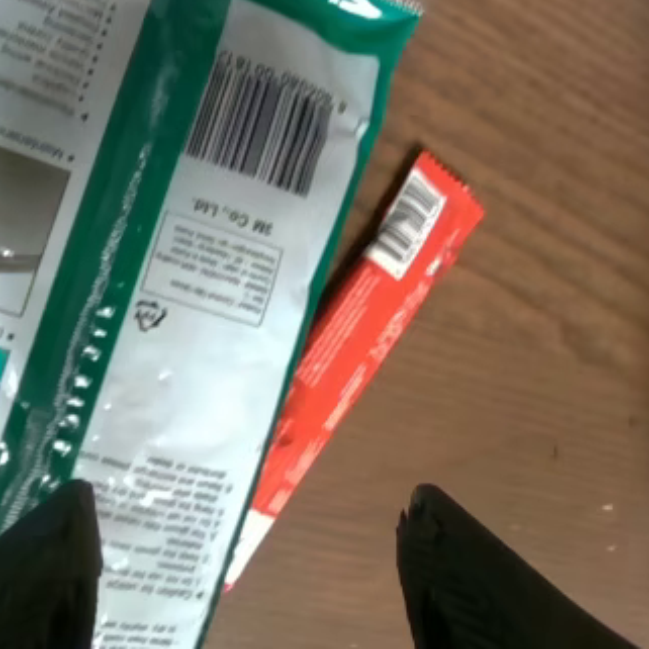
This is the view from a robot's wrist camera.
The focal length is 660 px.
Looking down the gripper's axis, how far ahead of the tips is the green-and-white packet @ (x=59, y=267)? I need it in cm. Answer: 8.2
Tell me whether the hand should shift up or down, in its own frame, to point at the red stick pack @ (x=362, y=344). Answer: down
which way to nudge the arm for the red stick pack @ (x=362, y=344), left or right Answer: right
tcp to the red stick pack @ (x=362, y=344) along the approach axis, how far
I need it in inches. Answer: 4.3
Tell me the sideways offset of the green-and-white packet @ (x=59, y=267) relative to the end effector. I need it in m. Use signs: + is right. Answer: -0.047
